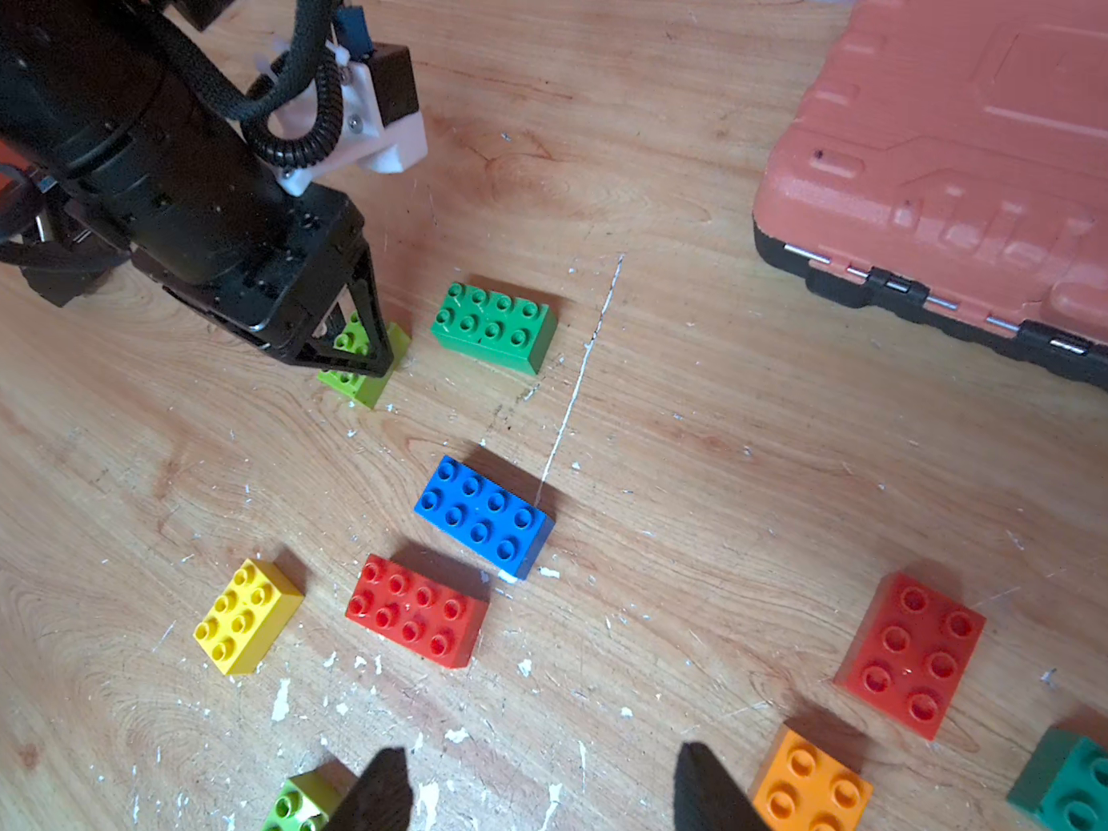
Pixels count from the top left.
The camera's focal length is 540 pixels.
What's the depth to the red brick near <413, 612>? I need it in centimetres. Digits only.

26.0

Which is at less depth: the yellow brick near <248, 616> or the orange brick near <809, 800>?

orange brick

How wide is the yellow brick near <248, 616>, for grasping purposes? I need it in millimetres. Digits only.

37

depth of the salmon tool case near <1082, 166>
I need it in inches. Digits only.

7.8

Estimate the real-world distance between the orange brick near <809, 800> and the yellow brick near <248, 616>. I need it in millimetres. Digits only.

272

